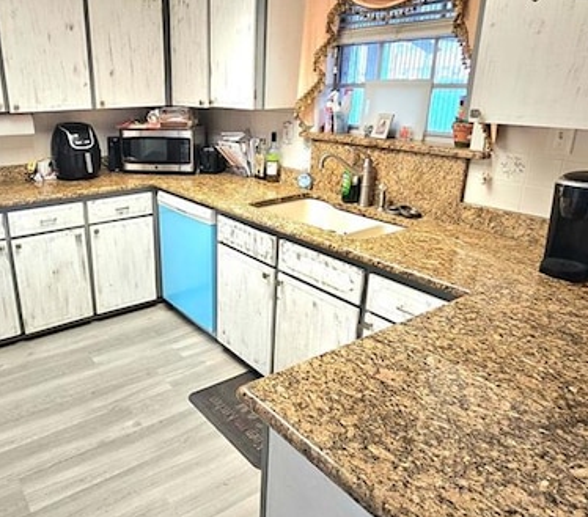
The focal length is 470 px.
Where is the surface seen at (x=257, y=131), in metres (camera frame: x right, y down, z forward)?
(-0.26, -0.90, 3.26)

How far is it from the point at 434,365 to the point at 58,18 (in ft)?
9.78

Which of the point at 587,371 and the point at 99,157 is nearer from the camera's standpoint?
the point at 587,371

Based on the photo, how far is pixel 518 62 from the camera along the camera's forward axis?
153 centimetres

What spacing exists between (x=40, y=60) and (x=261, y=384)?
8.94 ft

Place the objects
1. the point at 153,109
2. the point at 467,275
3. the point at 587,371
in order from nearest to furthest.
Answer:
the point at 587,371, the point at 467,275, the point at 153,109

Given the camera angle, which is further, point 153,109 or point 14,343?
point 153,109

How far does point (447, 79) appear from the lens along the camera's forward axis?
2.26m

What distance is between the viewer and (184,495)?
1.92 metres

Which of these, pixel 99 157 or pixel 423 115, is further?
pixel 99 157

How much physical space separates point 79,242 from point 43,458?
4.28 feet

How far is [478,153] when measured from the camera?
2.04 meters

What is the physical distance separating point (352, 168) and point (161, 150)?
4.67ft

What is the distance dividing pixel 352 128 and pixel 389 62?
0.40 meters

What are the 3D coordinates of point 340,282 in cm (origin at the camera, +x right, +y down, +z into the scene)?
(19, 9, 199)

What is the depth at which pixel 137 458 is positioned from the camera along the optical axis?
209 centimetres

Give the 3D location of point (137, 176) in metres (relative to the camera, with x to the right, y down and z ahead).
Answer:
(-1.09, -0.57, 3.20)

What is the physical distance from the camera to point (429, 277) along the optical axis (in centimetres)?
163

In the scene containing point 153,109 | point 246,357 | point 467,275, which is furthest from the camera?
point 153,109

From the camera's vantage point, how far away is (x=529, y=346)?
1.22 metres

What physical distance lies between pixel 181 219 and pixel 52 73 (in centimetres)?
122

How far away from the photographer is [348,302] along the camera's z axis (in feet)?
6.51

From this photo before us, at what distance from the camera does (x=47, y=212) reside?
2733 millimetres
